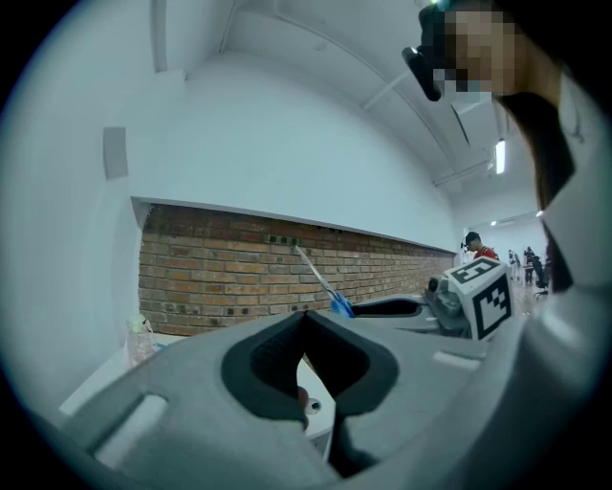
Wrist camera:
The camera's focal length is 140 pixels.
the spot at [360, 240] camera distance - 1.18 meters
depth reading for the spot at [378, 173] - 1.24 meters
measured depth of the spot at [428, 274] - 1.91 meters
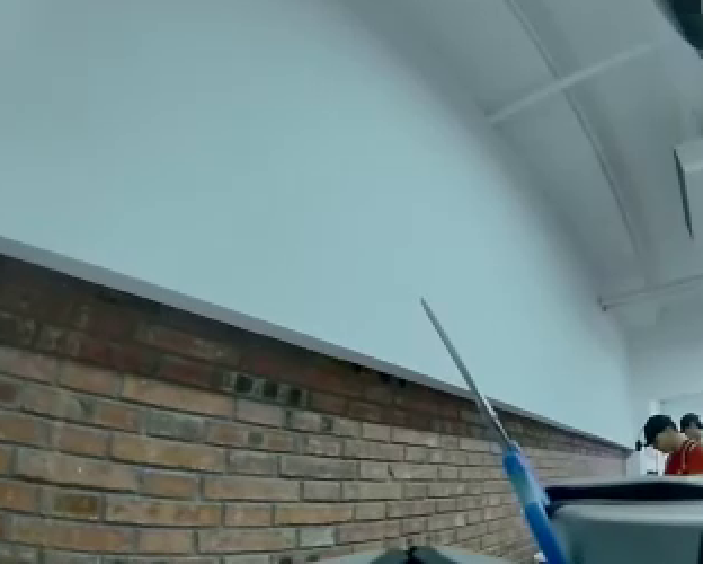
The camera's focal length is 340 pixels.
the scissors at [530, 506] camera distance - 0.11 meters
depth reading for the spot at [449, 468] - 1.06 meters
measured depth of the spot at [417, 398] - 1.07 meters
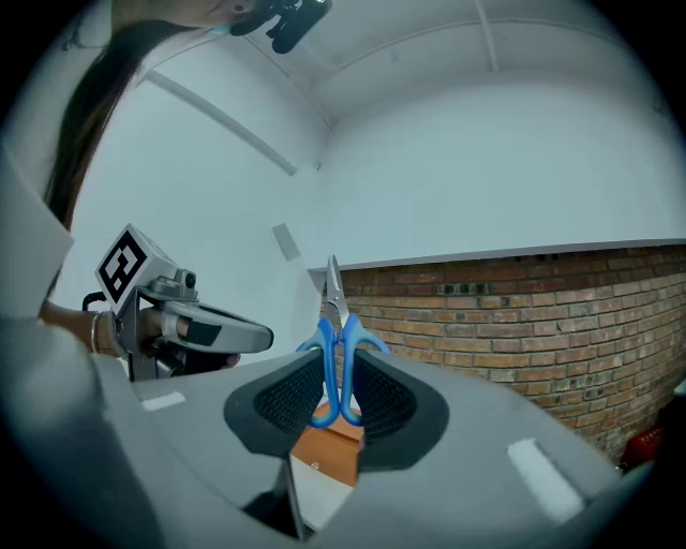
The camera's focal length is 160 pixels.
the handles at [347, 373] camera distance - 0.10 meters
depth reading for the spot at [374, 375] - 0.08 meters
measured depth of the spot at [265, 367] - 0.07 meters
